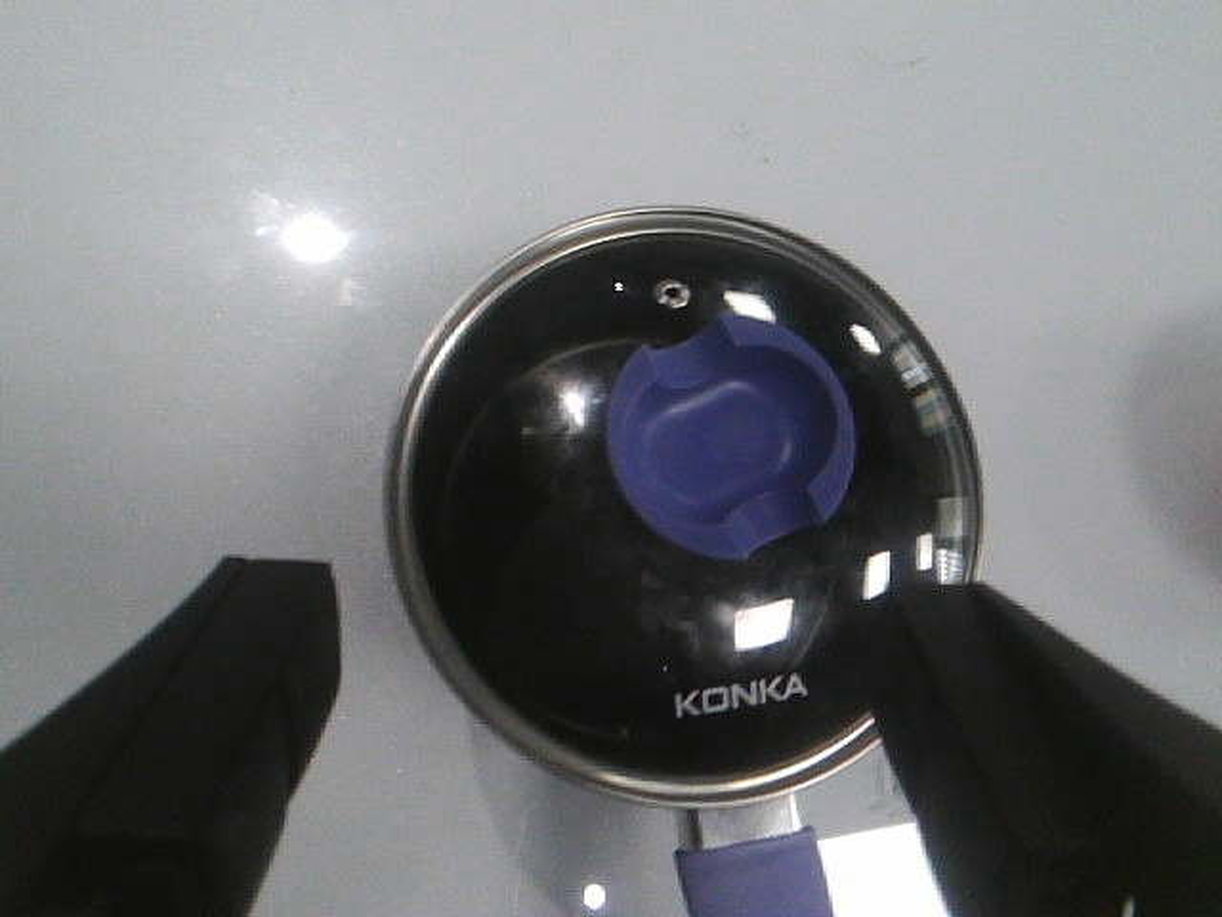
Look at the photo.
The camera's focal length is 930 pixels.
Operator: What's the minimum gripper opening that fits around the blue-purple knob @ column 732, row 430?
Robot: 61 mm
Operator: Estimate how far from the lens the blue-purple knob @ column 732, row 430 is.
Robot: 230 mm
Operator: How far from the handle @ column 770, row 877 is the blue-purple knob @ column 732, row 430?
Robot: 119 mm
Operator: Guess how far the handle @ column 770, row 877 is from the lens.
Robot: 247 mm
